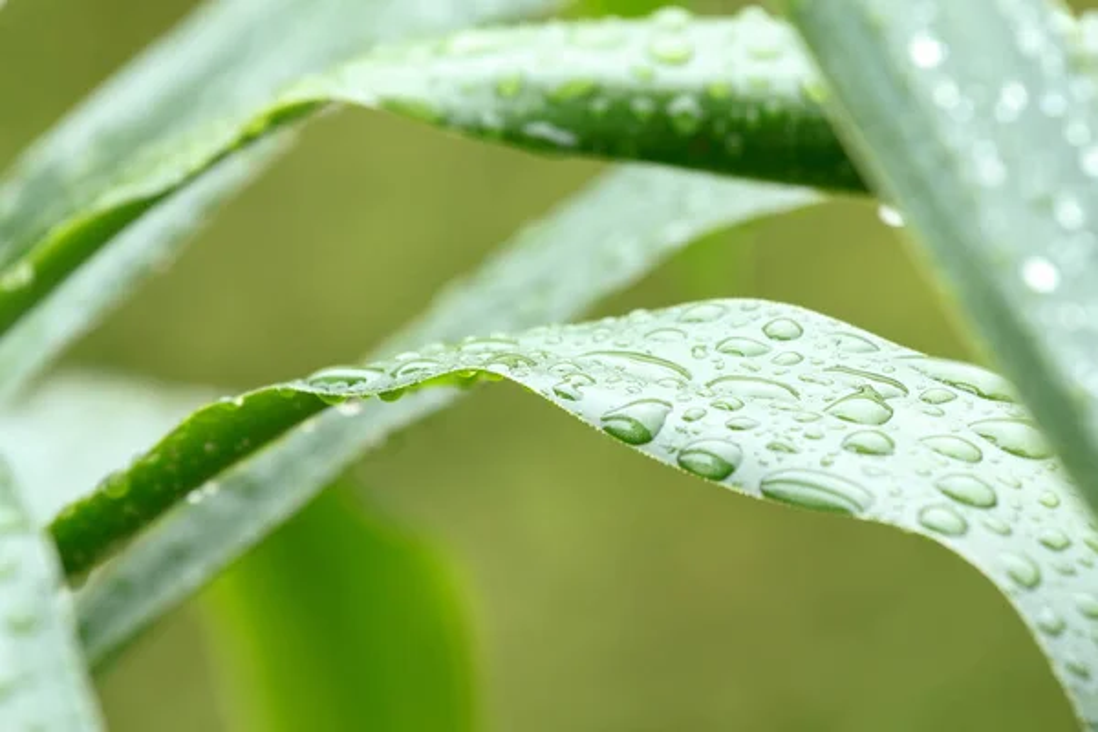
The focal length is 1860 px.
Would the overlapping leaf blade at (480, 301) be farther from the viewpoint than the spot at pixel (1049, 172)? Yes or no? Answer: Yes.
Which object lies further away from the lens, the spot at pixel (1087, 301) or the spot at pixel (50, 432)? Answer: spot at pixel (50, 432)
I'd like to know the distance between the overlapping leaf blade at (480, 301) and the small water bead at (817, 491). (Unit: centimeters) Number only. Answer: 7.7
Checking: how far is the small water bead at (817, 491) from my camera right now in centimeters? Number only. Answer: 10.1
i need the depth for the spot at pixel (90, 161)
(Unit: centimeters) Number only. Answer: 17.9
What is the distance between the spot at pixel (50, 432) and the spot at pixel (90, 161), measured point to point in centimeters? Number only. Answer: 3.5
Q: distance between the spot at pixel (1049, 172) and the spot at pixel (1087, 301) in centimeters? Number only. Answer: 0.7
